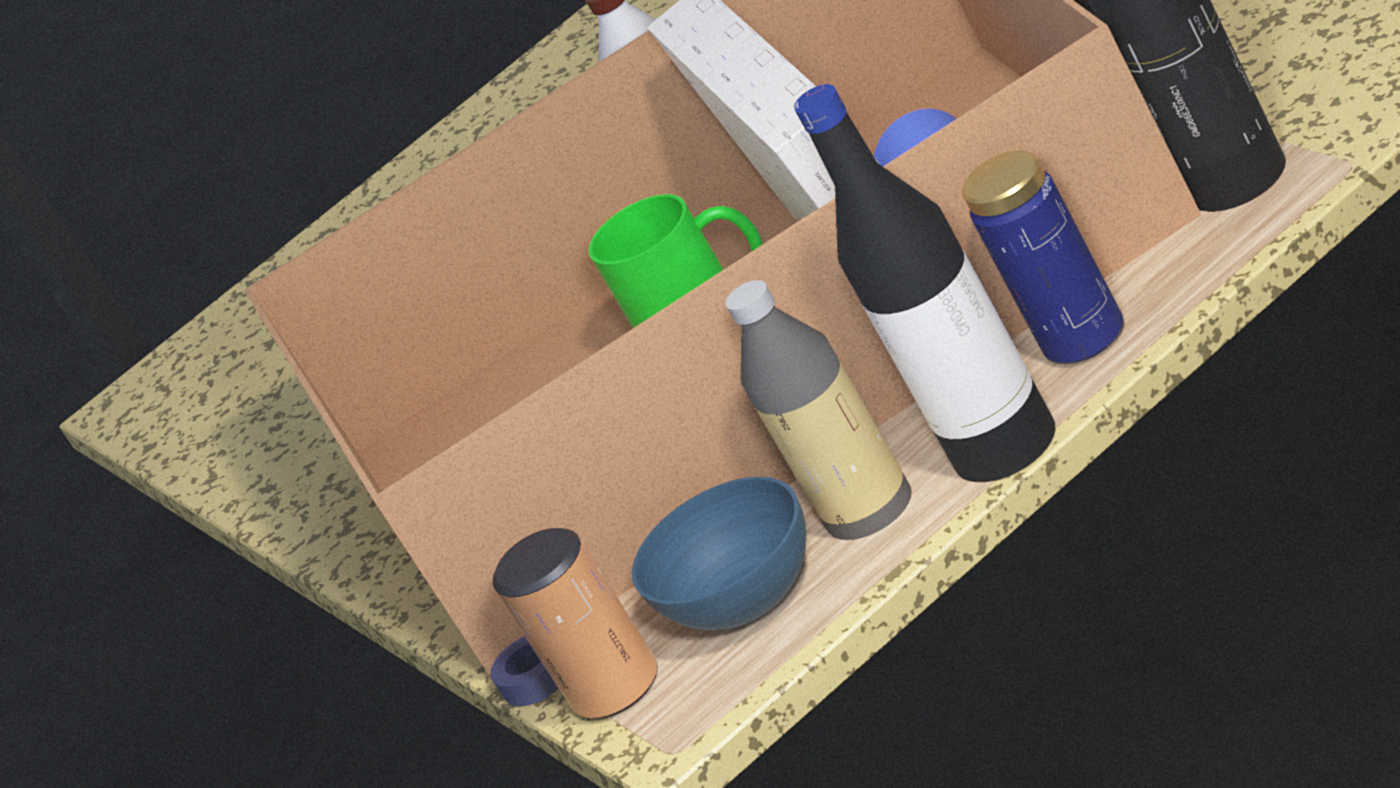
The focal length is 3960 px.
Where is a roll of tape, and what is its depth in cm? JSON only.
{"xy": [519, 677], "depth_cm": 272.2}
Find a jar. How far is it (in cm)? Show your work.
Position in the image: (1042, 257)
Edges: (990, 158), (1095, 355)
Size in the image = √((1095 - 990)² + (355 - 158)²) = 223 px
Physical size ≈ 15.6 cm
Distance from the camera = focal length · physical size / size in the image = 3960 · 15.6 / 223 = 277.0 cm
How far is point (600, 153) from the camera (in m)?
3.08
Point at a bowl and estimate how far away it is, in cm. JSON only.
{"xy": [723, 554], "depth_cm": 273.4}
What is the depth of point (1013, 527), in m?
2.67
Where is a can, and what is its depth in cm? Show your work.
Position in the image: (575, 623)
Edges: (521, 539), (629, 706)
Size in the image = √((629 - 521)² + (706 - 539)²) = 199 px
Physical size ≈ 13.4 cm
Distance from the camera = focal length · physical size / size in the image = 3960 · 13.4 / 199 = 266.7 cm
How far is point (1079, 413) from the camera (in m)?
2.69
